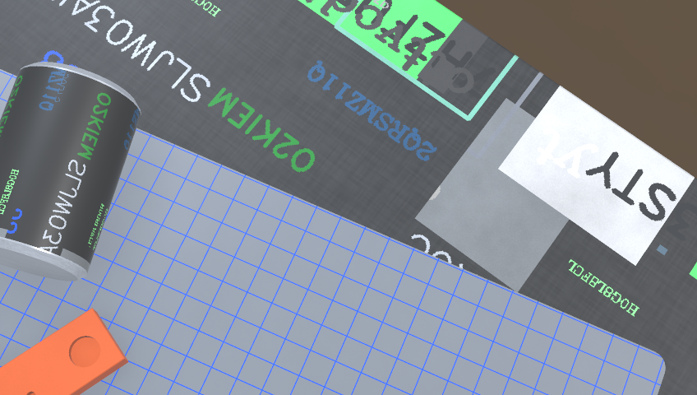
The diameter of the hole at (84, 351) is 1.8 cm.
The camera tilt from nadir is 17°.
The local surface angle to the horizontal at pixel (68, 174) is 33°.
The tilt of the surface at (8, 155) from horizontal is 23°.
